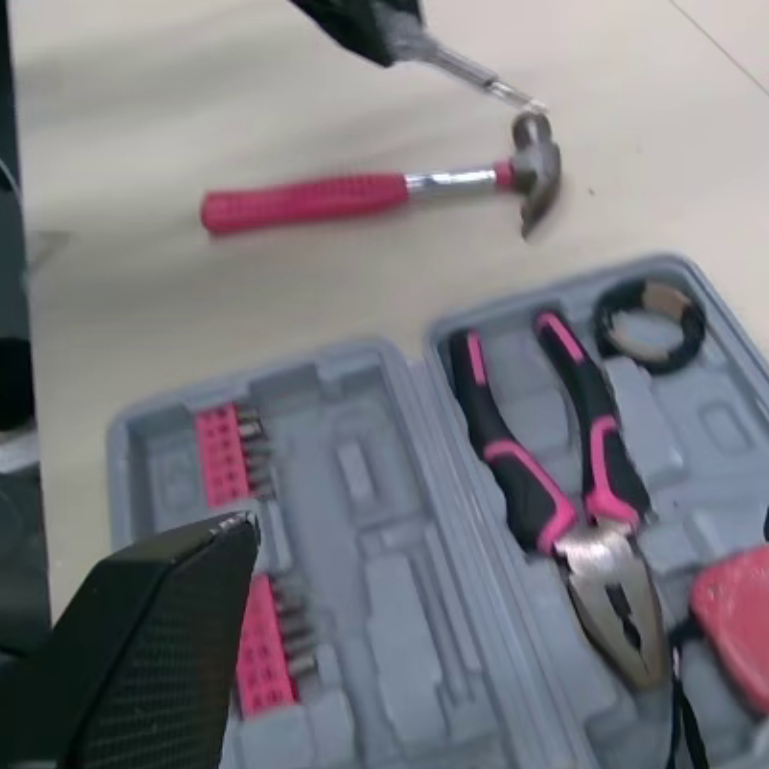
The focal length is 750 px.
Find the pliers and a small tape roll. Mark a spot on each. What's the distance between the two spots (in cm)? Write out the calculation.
Pliers: pixel (605, 574), depth ≈ 24.9 cm
Small tape roll: pixel (656, 298), depth ≈ 31.7 cm
Offset across the image ≈ 11.3 cm
Depth offset = 31.7 - 24.9 = 6.8 cm
Straight-line distance = sqrt(offset across the image^2 + depth offset^2) = sqrt(11.3^2 + 6.8^2) = 13.2 cm
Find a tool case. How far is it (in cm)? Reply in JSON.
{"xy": [457, 689], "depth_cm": 24.0}
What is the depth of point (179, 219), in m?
0.398
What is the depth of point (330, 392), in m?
0.309
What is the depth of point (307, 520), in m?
0.280
